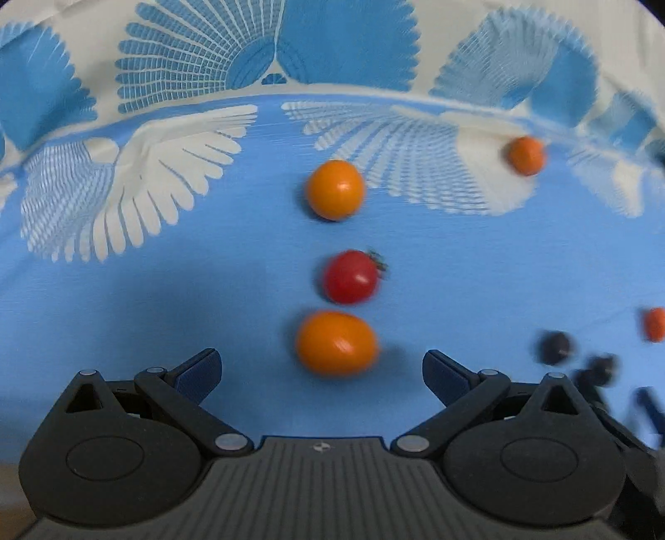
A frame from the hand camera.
Q1. Planning a pinch grasp on the red tomato near <352, 274>: how wide is it?
[A] 51 millimeters
[B] 17 millimeters
[C] 30 millimeters
[D] 87 millimeters
A1. C

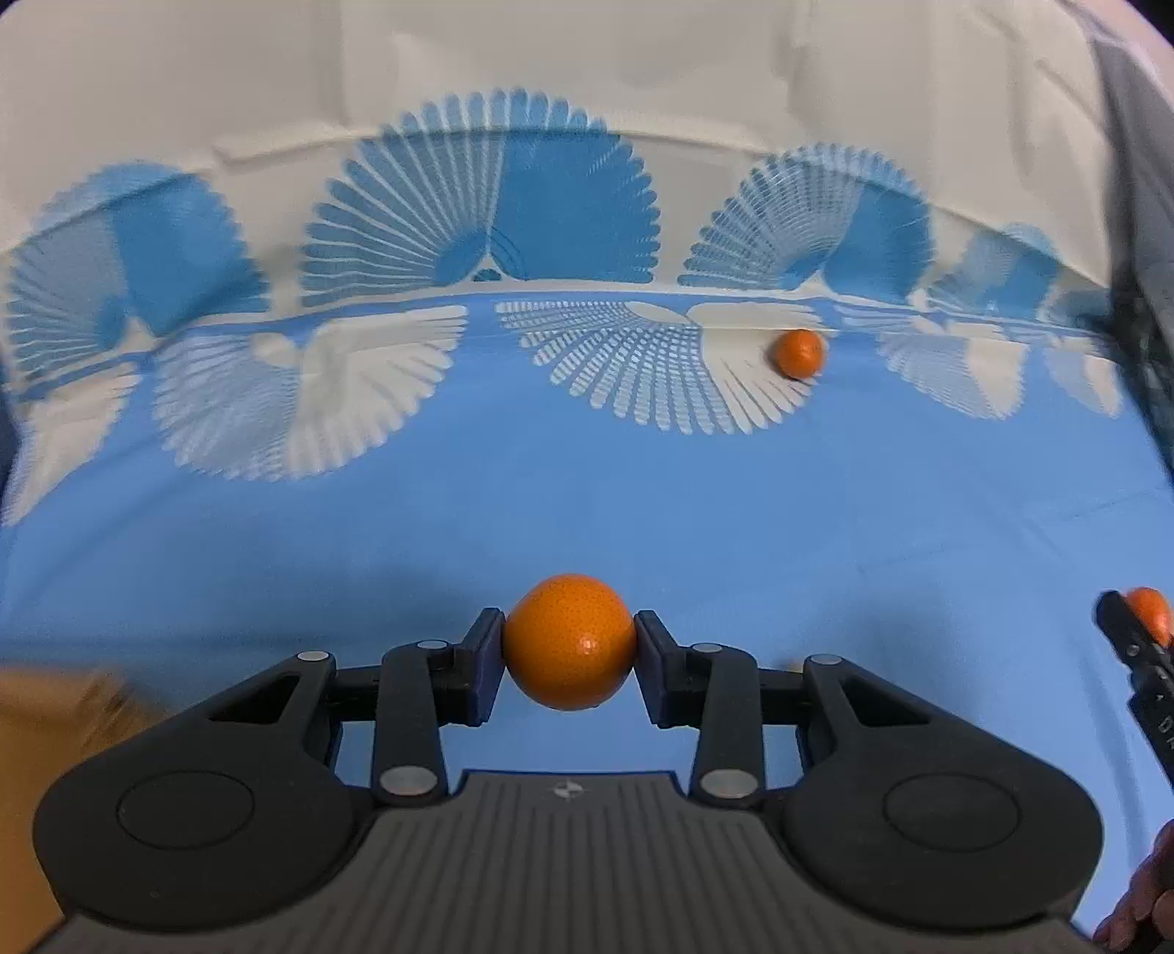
Q2. Planning a pinch grasp on the orange near <569, 641>: how wide is it?
[A] 9 millimeters
[B] 70 millimeters
[C] 35 millimeters
[D] 18 millimeters
A2. C

